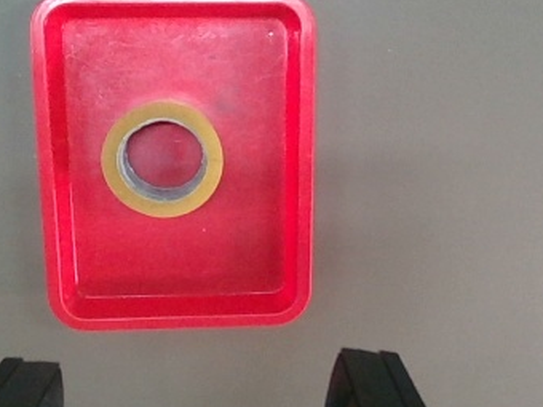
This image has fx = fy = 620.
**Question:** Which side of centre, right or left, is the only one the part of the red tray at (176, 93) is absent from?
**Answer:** right

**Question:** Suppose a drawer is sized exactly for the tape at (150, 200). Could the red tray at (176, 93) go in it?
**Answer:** no

